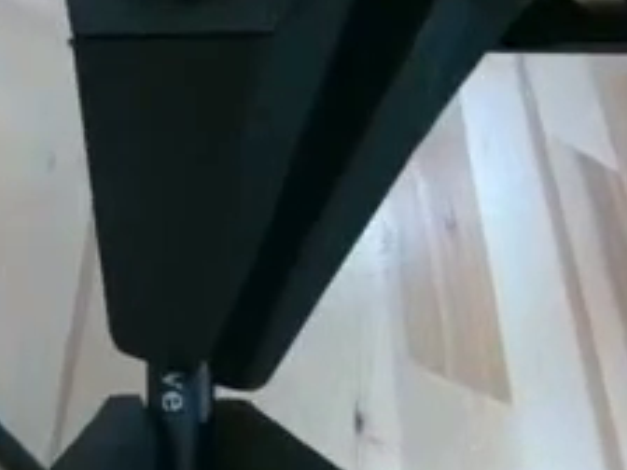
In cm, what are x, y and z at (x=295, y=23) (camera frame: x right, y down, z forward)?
(-0.2, -2.1, 9.2)

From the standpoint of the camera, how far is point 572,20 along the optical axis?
0.587 feet

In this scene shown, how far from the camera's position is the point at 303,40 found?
0.09 m

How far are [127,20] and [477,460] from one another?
0.18m

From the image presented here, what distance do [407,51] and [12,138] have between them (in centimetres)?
12.6

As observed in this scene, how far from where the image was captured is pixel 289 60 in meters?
0.09

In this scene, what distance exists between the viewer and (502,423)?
26.1 centimetres

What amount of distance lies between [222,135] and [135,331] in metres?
0.02

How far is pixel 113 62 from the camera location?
0.10 metres

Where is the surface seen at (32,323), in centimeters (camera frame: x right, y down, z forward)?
(-5.8, 1.8, 17.9)

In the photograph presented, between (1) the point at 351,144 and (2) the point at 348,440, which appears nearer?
(1) the point at 351,144

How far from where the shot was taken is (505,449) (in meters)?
0.26

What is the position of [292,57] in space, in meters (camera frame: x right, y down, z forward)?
(-0.003, -0.018, 0.093)

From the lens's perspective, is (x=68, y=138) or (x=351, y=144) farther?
(x=68, y=138)

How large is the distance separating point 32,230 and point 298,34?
0.386ft

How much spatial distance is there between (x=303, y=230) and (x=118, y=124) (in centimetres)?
2.4

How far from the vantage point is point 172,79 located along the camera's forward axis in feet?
0.30

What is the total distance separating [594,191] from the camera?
0.38m

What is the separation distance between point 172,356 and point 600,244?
28.3 centimetres

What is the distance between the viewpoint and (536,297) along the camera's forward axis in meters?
0.31

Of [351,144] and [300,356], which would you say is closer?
[351,144]
